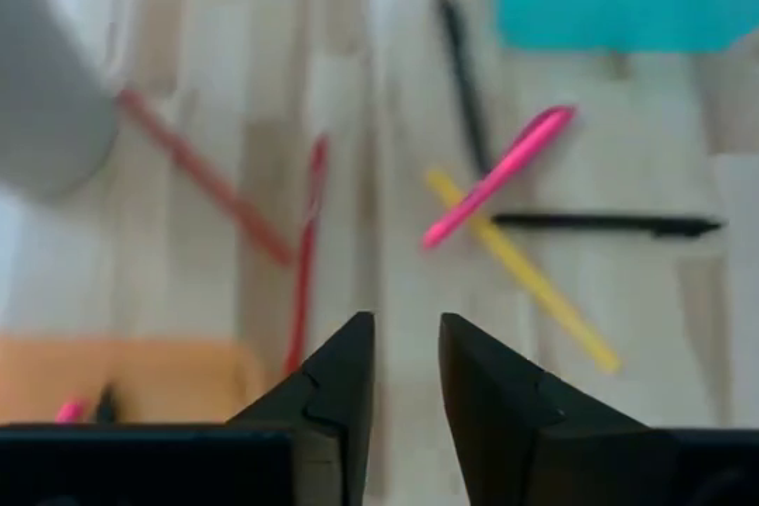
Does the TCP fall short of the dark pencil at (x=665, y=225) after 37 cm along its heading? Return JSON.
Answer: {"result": false}
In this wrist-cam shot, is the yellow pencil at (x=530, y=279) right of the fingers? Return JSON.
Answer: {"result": true}
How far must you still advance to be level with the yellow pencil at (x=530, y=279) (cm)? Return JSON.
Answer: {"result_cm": 16.0}
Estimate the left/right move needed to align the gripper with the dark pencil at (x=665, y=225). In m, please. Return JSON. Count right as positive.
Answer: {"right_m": 0.171}
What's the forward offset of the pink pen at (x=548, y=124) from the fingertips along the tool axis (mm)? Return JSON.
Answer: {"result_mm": 203}
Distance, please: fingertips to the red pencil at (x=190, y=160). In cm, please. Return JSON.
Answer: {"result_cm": 23.2}
